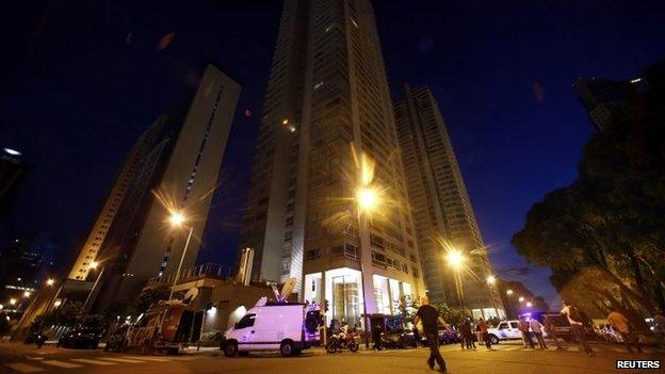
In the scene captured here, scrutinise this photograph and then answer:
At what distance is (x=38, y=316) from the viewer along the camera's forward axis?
58719mm

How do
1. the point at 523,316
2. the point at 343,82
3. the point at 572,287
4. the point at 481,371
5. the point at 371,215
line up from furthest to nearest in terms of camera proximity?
the point at 343,82 > the point at 371,215 > the point at 572,287 > the point at 523,316 > the point at 481,371

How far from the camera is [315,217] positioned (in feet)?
163

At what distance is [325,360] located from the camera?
9656 millimetres

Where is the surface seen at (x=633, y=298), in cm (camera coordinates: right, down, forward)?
(2410, 896, 2314)

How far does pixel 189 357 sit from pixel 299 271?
34144 mm

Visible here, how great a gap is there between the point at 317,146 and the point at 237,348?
46.1m

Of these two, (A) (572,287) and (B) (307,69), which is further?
(B) (307,69)

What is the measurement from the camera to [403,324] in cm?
4184

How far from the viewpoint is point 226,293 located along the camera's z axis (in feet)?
120

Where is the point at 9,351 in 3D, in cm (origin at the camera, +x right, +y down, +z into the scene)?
(-2019, 1024, 1805)

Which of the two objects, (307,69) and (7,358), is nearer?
(7,358)

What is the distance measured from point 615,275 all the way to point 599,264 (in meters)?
2.42

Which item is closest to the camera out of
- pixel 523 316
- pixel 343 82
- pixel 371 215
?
pixel 523 316

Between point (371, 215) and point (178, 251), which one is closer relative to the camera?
point (371, 215)

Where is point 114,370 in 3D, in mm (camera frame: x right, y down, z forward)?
(-5468, 4599, 7254)

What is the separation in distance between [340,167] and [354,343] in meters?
35.9

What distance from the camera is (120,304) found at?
4422 centimetres

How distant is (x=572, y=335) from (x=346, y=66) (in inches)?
2379

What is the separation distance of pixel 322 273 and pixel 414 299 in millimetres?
17305

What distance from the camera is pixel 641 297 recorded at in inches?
858

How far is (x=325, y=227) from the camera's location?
47125mm

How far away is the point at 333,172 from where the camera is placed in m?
51.4
